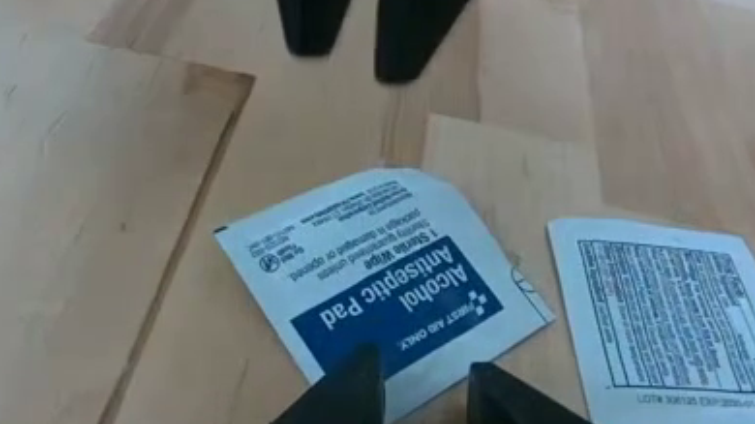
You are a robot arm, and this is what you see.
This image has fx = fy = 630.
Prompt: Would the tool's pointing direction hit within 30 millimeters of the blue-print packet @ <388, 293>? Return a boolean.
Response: True

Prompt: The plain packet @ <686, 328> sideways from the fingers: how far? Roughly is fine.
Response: Right 5 centimeters

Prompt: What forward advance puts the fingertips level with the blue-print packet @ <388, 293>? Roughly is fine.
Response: 1 centimeter

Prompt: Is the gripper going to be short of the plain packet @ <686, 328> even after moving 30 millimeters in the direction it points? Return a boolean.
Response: False

